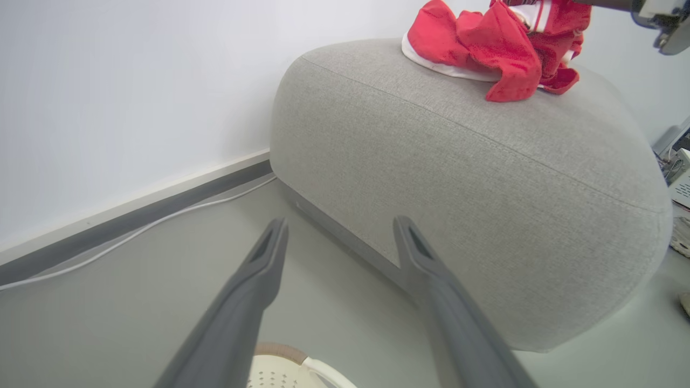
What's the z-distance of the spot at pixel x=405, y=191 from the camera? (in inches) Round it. Approx. 13 in.
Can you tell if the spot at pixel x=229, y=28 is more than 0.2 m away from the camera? Yes.
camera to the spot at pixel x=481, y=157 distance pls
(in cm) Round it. Approx. 28 cm.
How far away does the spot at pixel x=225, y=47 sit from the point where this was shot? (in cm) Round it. Approx. 45 cm.
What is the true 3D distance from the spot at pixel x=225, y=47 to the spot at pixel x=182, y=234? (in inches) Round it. Approx. 14 in.
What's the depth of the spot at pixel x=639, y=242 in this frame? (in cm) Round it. Approx. 23 cm.
